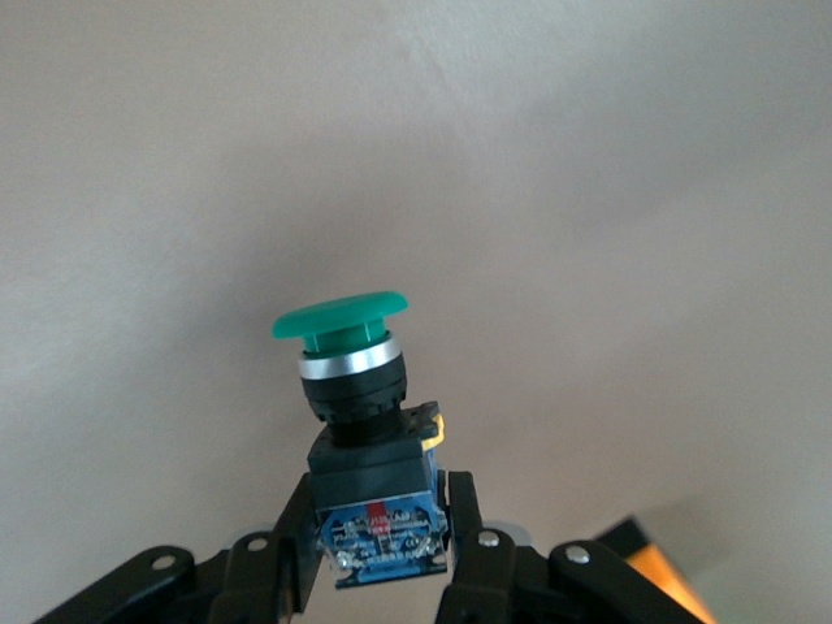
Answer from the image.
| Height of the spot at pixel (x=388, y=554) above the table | 0.194 m. |
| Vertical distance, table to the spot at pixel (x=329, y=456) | 0.186 m. |
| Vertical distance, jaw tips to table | 0.165 m. |
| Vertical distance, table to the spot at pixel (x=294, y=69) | 0.000 m. |
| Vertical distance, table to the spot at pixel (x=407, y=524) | 0.193 m. |
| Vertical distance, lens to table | 0.296 m. |
